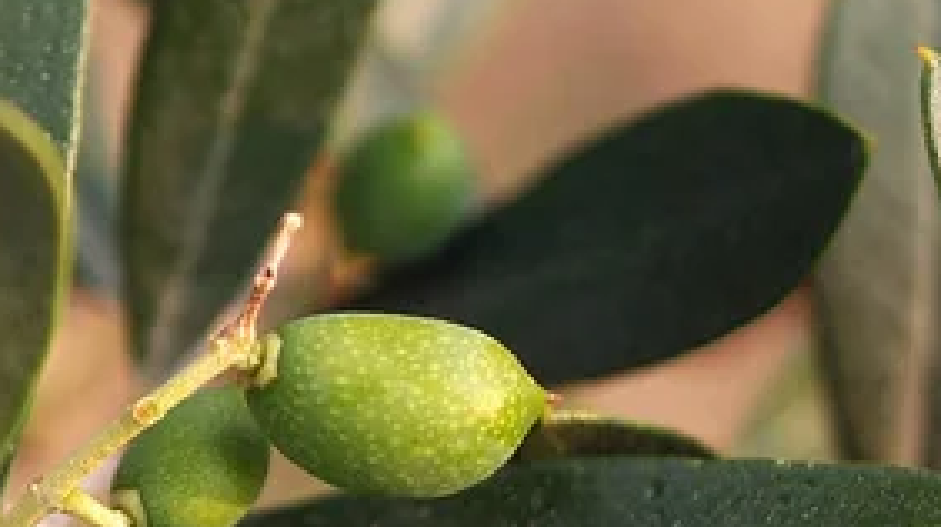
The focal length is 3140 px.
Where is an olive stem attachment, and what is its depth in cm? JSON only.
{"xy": [61, 485], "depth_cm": 20.4}
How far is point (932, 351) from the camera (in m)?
0.281
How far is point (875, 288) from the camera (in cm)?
27.8
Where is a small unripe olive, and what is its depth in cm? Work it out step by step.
Location: (392, 401)
Endpoints: (248, 388), (538, 418)
Size in the image = √((538 - 248)² + (418 - 388)²) = 292 px
Physical size ≈ 1.9 cm
Distance = focal length × physical size / size in the image = 3140 × 1.9 / 292 = 20.4 cm
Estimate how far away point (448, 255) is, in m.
0.288
